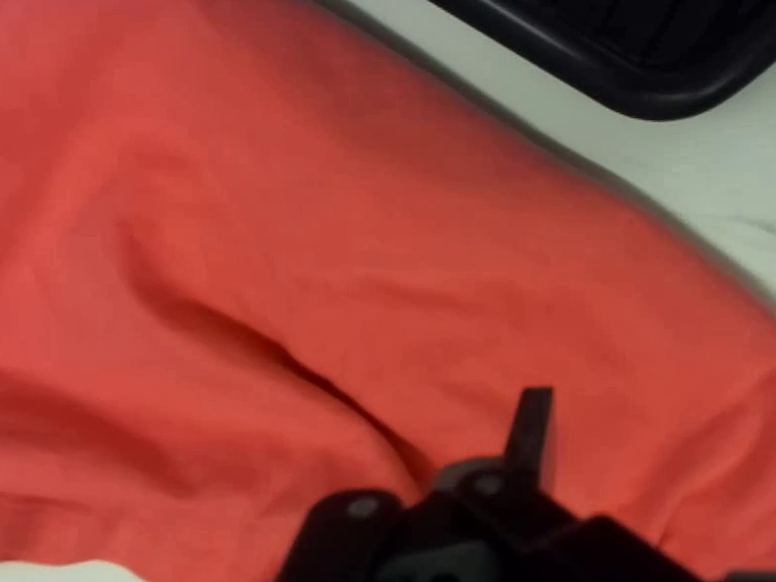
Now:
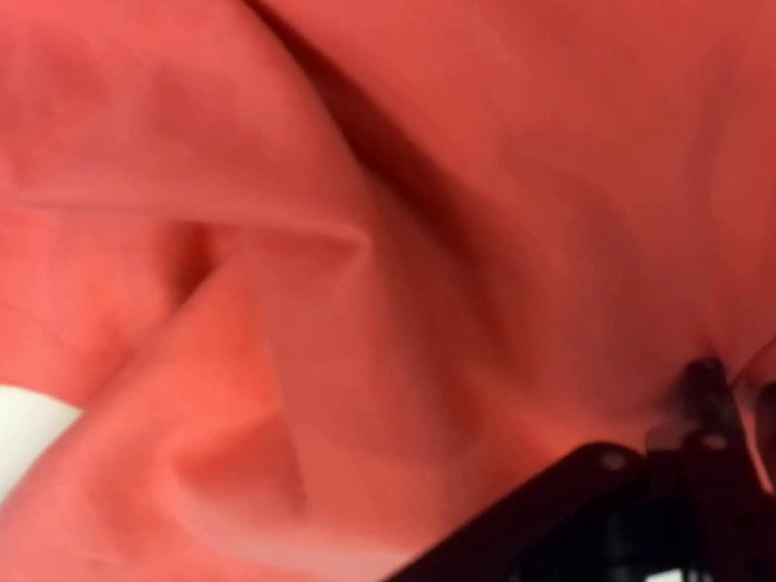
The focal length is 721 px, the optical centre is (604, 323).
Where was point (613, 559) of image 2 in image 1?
on the gripper
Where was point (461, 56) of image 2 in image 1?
[473, 437]
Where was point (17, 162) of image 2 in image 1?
[250, 499]
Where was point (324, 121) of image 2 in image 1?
[406, 476]
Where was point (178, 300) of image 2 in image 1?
hidden
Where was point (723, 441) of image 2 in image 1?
on the gripper
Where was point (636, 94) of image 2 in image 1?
[562, 448]
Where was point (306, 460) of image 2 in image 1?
out of view
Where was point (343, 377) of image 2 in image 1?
out of view
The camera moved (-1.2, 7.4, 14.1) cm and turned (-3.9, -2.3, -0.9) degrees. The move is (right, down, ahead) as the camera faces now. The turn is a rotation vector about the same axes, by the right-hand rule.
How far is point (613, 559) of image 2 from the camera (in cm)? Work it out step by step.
Match in image 1: it moves with the camera, so can't triangulate
Depth ≈ 12.1 cm
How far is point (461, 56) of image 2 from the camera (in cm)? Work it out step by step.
Match in image 1: (473, 437)
Lens distortion: small
Corrected for the turn = (473, 437) rotated by (3.9, 2.3, 0.9) degrees = (502, 385)
Parallax in y = 385 - 56 = 329 px
Pixels from centre = 385 - 323 = 62 px
Depth = (focal length · move down - pixels from centre · move ahead) / parallax = (721 · 7.4 - 62 · 14.1) / 329 = (5335.4 - 874.2) / 329 = 4461.2 / 329 = 13.6 cm
